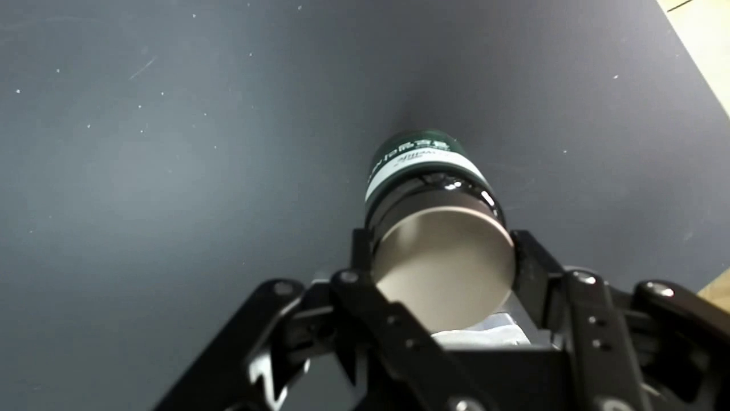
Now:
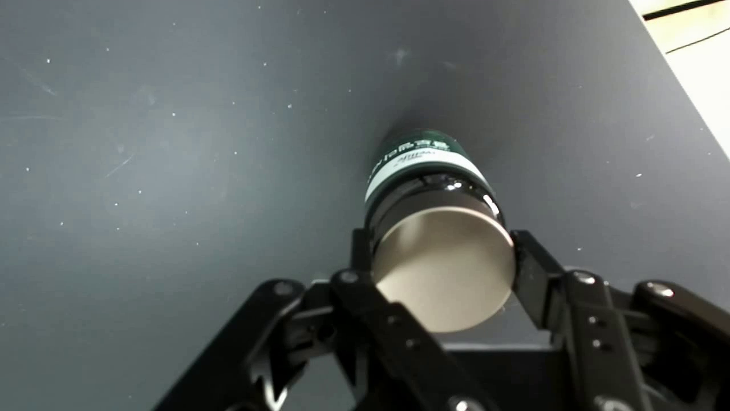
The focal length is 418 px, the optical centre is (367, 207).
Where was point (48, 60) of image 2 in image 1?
out of view
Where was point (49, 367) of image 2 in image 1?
[74, 278]
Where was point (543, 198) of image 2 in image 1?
[531, 101]
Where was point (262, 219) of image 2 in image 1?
[275, 123]
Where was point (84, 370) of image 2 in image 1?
[107, 281]
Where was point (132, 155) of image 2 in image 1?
[155, 58]
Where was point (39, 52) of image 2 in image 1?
out of view
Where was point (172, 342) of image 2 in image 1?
[191, 250]
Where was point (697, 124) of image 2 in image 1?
[665, 27]
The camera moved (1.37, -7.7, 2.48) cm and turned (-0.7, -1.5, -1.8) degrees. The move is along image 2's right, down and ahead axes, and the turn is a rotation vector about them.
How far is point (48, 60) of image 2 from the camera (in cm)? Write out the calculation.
Same point in image 1: out of view, so can't triangulate
Estimated depth ≈ 23.6 cm
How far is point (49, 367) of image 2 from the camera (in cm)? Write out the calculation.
Same point in image 1: (74, 278)
Lens distortion: small
Without the rotation = (74, 278) rotated by (0.7, 1.5, 1.8) degrees = (89, 263)
Parallax in y = 263 − 367 = -104 px
Pixels from centre = 263 − 207 = 56 px
Depth = (focal length × move down − pixels from centre × move ahead) ÷ parallax = (418 × (-7.7) − 56 × 2.48) ÷ (-104) = (-3218.6 − 138.88) ÷ (-104) = -3357.48 ÷ (-104) = 32.3 cm
